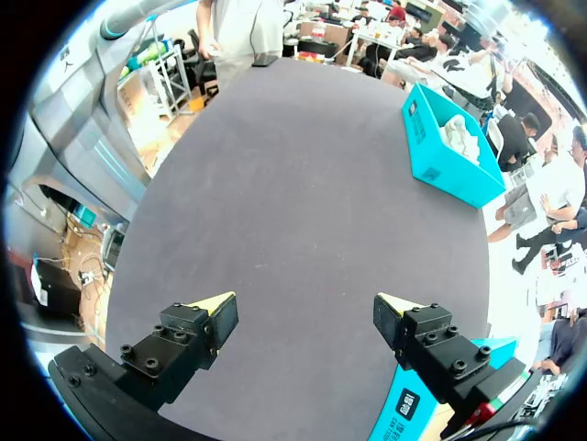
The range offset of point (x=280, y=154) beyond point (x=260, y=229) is seven centimetres.
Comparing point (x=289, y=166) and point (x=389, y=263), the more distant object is point (x=289, y=166).
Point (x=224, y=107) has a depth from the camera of forty-seven centimetres.
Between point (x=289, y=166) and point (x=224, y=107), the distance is thirty-two centimetres.
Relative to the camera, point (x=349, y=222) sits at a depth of thirty-seven centimetres.
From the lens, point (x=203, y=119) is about forty-five centimetres away.
